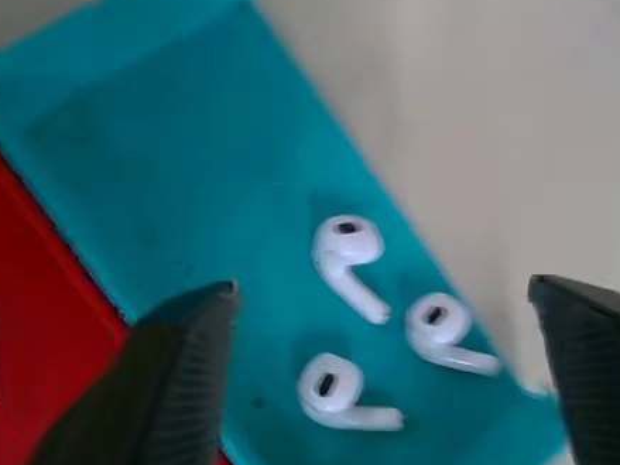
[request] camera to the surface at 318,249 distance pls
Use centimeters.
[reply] about 16.8 centimeters
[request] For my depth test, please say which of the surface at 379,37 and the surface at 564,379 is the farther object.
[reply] the surface at 379,37
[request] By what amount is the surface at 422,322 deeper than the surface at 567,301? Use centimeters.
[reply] about 8.2 centimeters
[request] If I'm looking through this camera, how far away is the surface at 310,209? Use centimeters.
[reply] about 17.5 centimeters
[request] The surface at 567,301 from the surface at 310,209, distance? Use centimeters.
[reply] about 10.1 centimeters
